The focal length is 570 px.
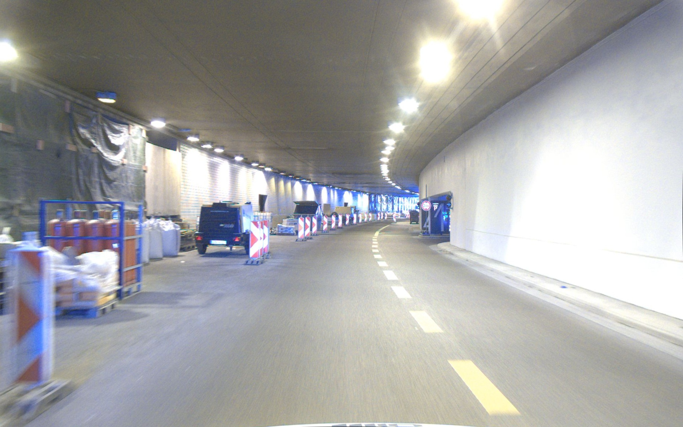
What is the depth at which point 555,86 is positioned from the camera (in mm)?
12502

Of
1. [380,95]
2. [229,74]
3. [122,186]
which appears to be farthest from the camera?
[122,186]

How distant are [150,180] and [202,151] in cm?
715

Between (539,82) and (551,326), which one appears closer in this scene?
(551,326)

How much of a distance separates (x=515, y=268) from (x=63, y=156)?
11.8 metres

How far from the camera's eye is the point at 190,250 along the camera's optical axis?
70.9ft

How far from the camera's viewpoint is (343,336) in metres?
7.08

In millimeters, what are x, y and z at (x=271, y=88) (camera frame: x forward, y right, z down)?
(14511, -1900, -2916)

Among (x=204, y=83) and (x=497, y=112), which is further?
(x=497, y=112)

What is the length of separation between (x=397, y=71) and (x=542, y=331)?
6930 mm

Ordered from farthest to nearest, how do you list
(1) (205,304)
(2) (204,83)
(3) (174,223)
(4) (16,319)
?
(3) (174,223) > (2) (204,83) > (1) (205,304) > (4) (16,319)

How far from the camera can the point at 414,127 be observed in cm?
2106

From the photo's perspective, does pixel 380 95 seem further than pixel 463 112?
No

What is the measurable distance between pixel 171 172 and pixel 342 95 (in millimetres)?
10496

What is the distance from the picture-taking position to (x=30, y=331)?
14.6 feet

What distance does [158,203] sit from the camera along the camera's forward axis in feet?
70.8

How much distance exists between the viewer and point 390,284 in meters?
12.2

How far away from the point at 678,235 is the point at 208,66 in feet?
30.4

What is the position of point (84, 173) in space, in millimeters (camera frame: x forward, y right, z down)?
(15855, -7258, -970)

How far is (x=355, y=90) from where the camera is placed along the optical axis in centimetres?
1453

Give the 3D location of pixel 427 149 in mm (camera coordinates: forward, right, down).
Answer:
(28535, 4008, -2838)

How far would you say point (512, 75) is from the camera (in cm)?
1288

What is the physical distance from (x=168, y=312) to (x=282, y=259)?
30.9 feet
